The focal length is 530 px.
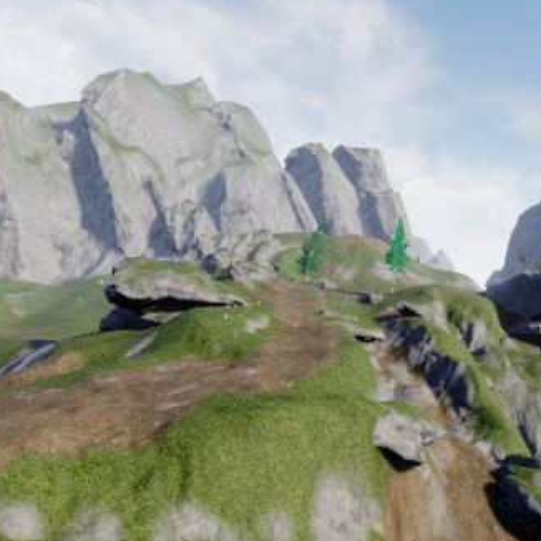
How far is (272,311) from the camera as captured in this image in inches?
2080

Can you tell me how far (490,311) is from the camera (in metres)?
62.6

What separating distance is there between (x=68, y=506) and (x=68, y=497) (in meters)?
0.45

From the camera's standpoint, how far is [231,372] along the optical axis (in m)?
36.1

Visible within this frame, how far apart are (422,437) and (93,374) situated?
20788mm

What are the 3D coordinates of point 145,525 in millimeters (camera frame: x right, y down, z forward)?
(-5158, 10906, 22946)

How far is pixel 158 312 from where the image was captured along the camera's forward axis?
55119 mm

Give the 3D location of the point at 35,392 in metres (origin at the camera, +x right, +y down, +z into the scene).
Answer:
(-13.29, 7.29, 32.91)

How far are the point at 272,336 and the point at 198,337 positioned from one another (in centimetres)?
680

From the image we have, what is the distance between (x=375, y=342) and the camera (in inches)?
2136

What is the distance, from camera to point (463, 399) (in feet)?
131

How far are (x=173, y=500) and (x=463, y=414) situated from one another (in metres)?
24.5

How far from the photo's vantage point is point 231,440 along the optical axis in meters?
26.2

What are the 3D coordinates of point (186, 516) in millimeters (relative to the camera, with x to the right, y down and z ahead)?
(-3546, 10921, 23493)

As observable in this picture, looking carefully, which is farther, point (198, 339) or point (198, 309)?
point (198, 309)

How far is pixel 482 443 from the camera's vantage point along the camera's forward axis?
35.2m

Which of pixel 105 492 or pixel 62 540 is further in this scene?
pixel 105 492

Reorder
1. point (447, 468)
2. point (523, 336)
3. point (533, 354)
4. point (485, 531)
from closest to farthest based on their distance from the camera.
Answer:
1. point (485, 531)
2. point (447, 468)
3. point (533, 354)
4. point (523, 336)

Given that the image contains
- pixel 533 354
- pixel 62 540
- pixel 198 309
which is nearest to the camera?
pixel 62 540

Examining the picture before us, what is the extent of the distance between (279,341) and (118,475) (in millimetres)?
22144

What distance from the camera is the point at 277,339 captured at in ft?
150

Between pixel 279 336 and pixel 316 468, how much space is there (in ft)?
67.8

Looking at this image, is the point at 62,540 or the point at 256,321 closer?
the point at 62,540
